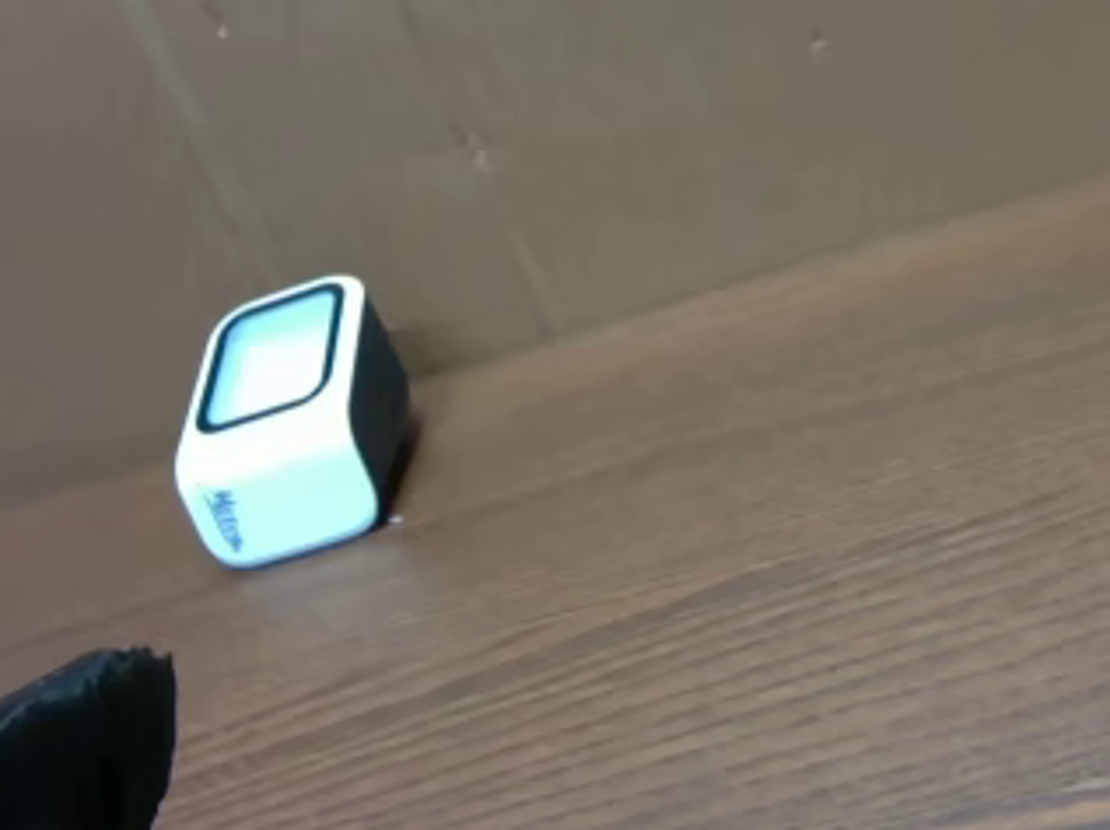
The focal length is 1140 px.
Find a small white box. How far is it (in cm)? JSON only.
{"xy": [299, 411], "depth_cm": 51.7}
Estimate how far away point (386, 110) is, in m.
0.605
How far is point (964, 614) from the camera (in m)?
0.355
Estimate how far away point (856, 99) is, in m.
0.595
